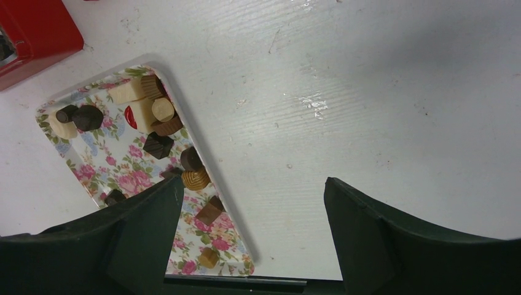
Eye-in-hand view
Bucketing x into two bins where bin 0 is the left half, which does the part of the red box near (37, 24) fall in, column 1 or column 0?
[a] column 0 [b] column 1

a

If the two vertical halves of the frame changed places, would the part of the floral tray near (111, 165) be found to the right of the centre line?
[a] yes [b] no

a

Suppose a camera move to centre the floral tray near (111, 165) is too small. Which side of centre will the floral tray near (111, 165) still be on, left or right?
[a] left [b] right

a

